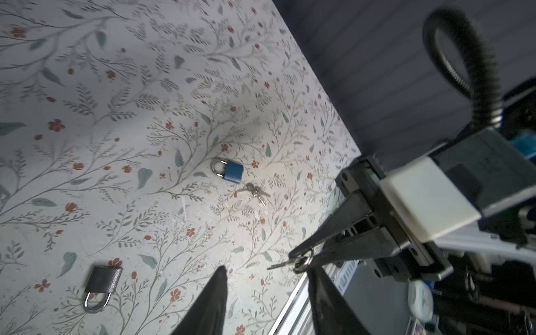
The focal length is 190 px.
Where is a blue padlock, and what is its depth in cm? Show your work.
Pixel: (233, 170)
Endpoints: (211, 165), (241, 174)
Size in the image = √((241 - 211)² + (174 - 165)²) = 31 px
Real size ≈ 6.1 cm
Distance from the camera = focal length × real size / size in the image = 190 × 6.1 / 31 = 37.4 cm
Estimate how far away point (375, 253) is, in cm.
13.9
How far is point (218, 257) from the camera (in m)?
0.338
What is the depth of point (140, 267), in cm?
27.8
